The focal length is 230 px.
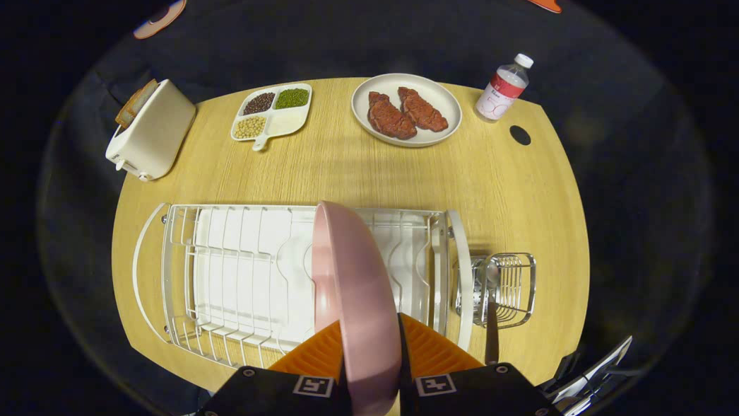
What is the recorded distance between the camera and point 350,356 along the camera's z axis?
73 mm

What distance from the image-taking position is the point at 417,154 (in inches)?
14.50

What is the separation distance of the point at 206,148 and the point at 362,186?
0.336 meters

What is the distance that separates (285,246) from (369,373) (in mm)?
261

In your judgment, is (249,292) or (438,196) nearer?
(249,292)

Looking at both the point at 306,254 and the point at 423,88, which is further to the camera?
the point at 423,88

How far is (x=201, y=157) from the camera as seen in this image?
0.363 metres

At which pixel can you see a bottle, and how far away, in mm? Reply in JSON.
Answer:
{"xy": [502, 90], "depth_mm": 301}

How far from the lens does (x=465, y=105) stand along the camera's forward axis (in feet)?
1.335

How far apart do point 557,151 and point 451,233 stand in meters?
0.420

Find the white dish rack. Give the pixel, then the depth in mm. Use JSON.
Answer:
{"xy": [232, 270], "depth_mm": 290}

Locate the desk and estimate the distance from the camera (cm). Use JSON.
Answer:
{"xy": [338, 171], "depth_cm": 35.6}

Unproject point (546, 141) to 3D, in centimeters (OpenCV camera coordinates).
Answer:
(39.8, -18.4, 39.1)

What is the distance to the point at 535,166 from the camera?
0.368m

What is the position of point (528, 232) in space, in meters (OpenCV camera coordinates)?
(0.272, 0.043, 0.326)

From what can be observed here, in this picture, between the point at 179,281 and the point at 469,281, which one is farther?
the point at 179,281

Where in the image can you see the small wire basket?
(515, 288)

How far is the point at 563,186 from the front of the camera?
0.356m

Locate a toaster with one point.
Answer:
(151, 129)

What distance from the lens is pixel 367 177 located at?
1.157 feet

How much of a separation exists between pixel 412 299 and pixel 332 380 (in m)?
0.247

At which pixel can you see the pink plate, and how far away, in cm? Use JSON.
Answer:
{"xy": [352, 292], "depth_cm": 9.1}

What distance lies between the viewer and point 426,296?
0.940 feet
